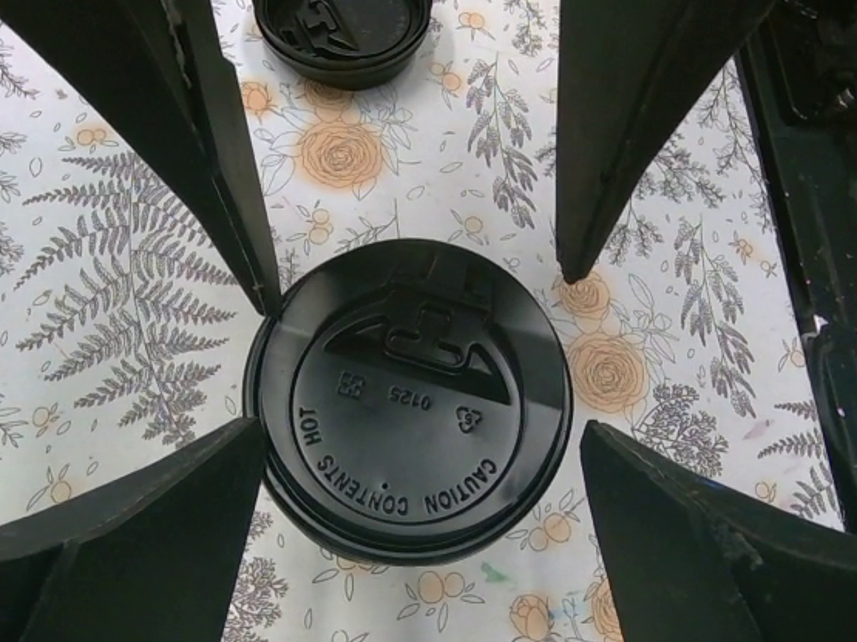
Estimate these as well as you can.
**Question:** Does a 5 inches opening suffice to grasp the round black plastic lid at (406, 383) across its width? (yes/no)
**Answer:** yes

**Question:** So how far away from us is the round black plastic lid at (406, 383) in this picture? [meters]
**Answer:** 0.155 meters

